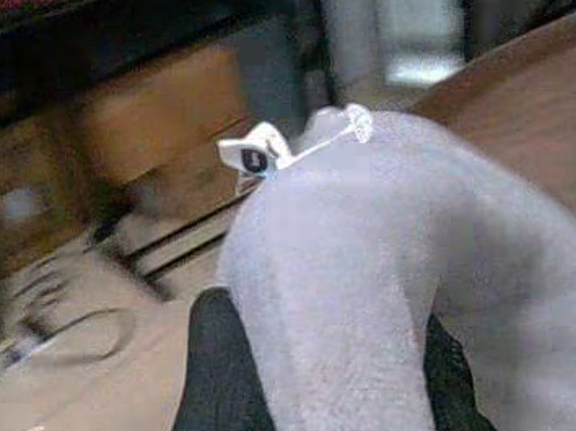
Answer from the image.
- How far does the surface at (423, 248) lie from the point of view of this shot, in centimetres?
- around 8.0 centimetres
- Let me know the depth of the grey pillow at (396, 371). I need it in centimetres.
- around 6.2 centimetres
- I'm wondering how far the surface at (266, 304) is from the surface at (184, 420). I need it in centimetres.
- around 1.7 centimetres
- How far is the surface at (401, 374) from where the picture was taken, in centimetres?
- around 6.2 centimetres
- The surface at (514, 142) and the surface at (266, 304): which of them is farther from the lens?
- the surface at (514, 142)
